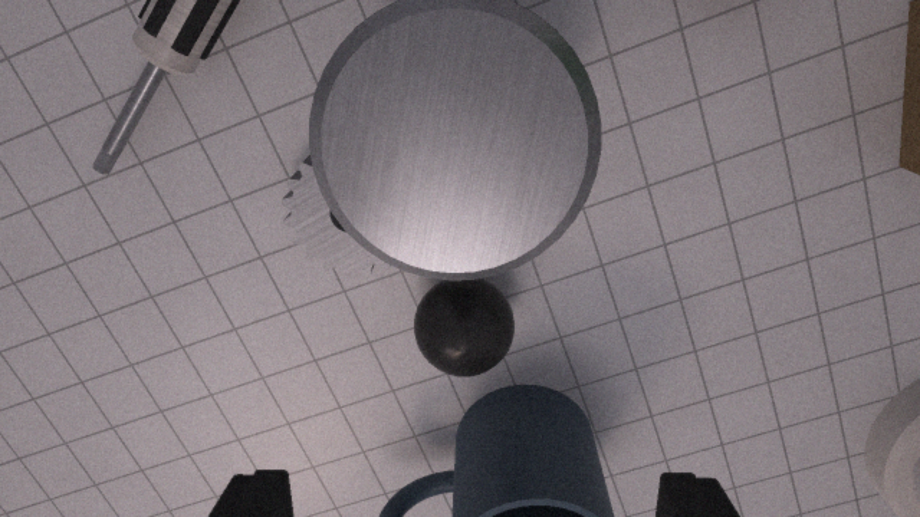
Only counting the approach direction, the ball is forward of the fingertip plane by 135 millimeters.
Relative to the gripper's fingertips, the can is positioned 5 millimeters to the left, 55 millimeters up and 64 millimeters forward.
The hand-frame displacement from the fingertips to the screwdriver is 112 millimeters to the left, 69 millimeters up and 150 millimeters forward.
Between the mug and the point at (475, 152), the end effector is closest to the point at (475, 152).
In the camera picture, the jaws need to travel toward the point at (403, 197) by going up.
Measured sideways from the fingers, the position of the ball is 4 millimeters to the left.
